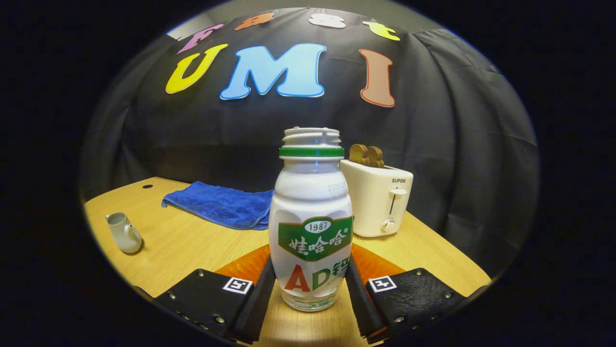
[INFO] estimated depth of point (294, 261) (metres): 0.080
[INFO] nearer of point (370, 265) and point (276, 154): point (370, 265)
[INFO] point (429, 108) z-depth (metres): 0.427
[INFO] depth at point (232, 134) (metres): 0.438
